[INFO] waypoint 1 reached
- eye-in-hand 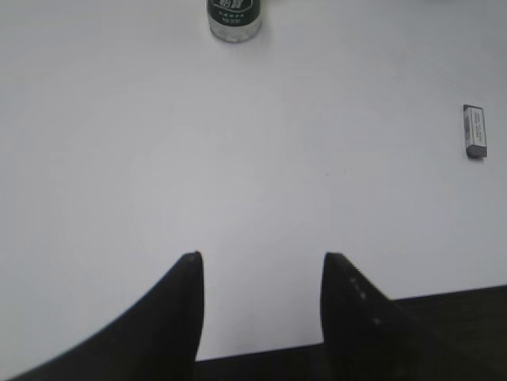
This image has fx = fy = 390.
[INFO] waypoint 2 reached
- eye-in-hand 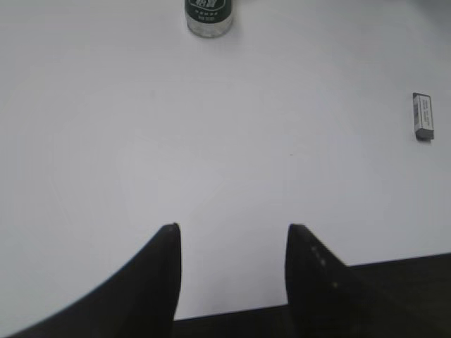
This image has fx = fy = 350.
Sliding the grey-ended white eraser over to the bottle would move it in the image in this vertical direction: up.
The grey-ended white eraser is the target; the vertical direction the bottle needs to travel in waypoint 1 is down.
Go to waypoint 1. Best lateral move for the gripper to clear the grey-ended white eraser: left.
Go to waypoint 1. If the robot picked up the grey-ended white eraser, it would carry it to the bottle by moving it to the left in the frame.
